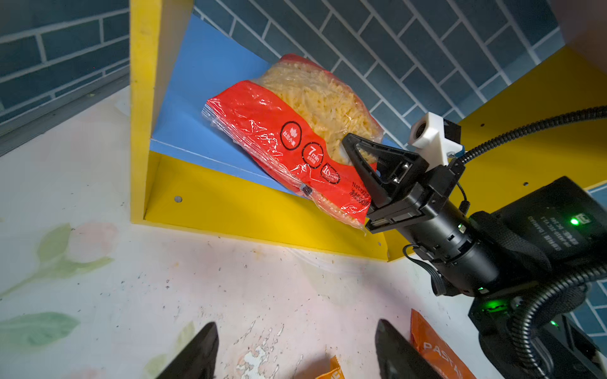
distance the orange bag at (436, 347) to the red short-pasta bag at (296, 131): 46.8 cm
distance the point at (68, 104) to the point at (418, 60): 60.8 cm
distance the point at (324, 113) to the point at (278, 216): 19.3 cm
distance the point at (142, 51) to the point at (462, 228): 26.5 cm
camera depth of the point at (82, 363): 18.8 cm
